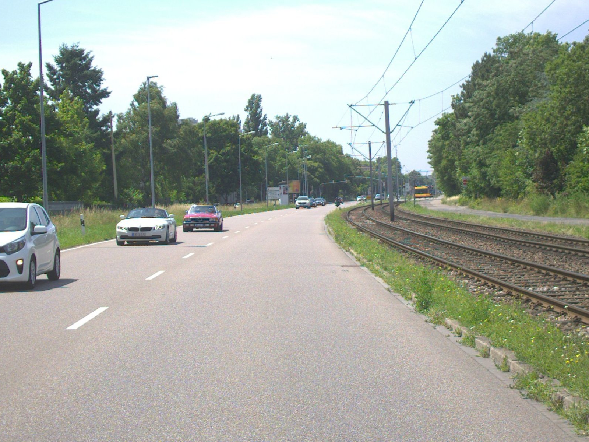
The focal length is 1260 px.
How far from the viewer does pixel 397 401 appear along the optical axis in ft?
30.5

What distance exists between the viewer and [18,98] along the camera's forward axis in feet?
252

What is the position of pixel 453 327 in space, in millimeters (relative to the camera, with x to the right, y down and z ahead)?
(1814, 1205, 14382)

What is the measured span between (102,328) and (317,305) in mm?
3812

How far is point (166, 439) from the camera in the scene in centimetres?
775

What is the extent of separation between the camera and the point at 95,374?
10514mm

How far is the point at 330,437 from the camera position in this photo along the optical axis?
786 cm

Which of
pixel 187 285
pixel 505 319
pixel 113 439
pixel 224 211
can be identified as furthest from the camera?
pixel 224 211

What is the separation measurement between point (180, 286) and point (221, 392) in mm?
11044

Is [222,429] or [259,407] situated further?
[259,407]

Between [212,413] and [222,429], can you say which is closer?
[222,429]

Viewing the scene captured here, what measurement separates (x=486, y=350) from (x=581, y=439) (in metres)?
4.36

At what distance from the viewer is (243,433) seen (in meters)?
7.97

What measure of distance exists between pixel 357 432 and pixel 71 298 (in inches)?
433

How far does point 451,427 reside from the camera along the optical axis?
824 centimetres

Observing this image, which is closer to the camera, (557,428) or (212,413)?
(557,428)

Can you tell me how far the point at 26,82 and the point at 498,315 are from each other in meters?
65.3

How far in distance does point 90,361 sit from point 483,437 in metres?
4.64

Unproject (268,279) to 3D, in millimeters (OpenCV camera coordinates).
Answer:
(-458, 1028, 22400)

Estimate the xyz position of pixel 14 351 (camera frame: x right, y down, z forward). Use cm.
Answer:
(-266, 124, 1199)

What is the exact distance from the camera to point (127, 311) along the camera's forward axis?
1637cm

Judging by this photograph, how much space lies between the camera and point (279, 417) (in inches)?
339

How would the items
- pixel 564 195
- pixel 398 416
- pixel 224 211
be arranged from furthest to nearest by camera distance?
pixel 564 195 > pixel 224 211 > pixel 398 416
